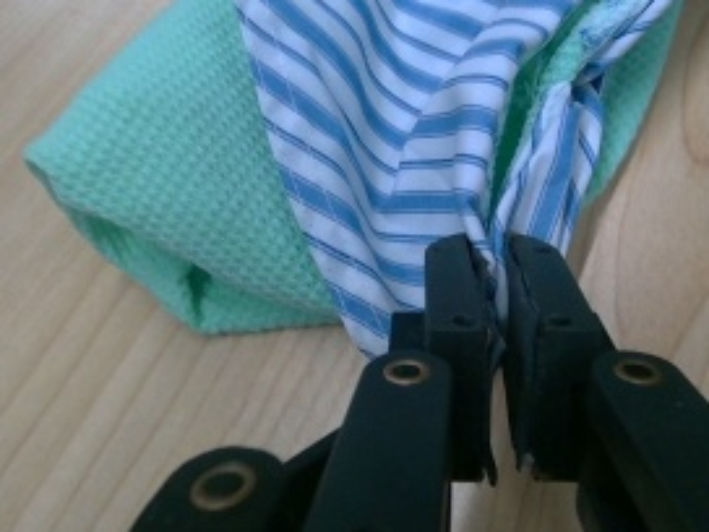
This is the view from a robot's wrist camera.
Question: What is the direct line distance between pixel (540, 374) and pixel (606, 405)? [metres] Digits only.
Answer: 0.011

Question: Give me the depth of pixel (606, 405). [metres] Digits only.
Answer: 0.061

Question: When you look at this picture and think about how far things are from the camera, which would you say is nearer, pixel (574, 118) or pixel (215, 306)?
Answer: pixel (574, 118)

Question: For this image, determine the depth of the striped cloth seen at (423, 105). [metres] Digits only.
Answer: 0.121

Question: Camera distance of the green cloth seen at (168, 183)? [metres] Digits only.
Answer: 0.124

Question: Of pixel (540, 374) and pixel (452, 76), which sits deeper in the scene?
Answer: pixel (452, 76)

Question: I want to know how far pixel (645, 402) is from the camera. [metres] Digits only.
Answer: 0.060

